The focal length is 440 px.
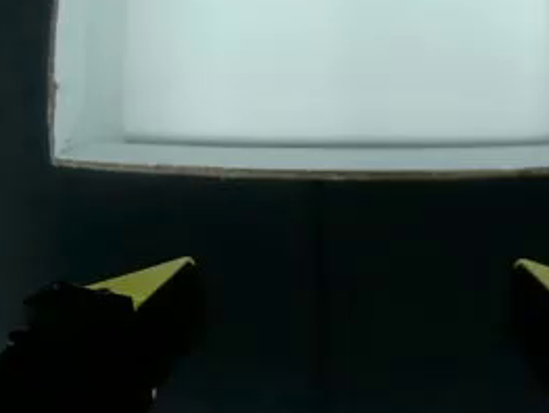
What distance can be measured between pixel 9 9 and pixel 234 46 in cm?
27.3

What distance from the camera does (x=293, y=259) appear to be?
37.6 cm

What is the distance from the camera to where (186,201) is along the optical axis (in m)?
0.382

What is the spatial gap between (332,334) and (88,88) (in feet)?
0.951

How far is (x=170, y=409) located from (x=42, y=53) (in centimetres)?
39.0

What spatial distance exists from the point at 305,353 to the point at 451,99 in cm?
26.1

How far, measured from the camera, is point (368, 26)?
31.7 centimetres

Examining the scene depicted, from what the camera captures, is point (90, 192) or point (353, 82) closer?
point (353, 82)

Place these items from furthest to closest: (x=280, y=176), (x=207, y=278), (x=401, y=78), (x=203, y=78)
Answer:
1. (x=207, y=278)
2. (x=203, y=78)
3. (x=401, y=78)
4. (x=280, y=176)

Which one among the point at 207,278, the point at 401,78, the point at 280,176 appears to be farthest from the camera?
the point at 207,278

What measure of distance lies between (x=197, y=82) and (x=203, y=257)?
15.2cm

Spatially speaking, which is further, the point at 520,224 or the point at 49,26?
the point at 49,26

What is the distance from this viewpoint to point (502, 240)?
13.35 inches

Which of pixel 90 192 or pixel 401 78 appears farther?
pixel 90 192

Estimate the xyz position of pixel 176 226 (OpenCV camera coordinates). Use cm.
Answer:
(-8.8, 2.0, 38.9)

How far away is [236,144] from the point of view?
1.179ft

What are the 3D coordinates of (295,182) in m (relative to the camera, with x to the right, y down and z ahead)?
(0.017, -0.019, 0.359)

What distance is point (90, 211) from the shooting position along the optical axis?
1.331ft

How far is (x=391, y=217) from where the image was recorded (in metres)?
0.352

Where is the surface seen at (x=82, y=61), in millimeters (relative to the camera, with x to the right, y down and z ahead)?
(-151, -100, 302)

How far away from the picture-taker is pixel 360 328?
0.381 meters

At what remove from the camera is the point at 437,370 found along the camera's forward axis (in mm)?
380

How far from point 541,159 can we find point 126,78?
337 millimetres
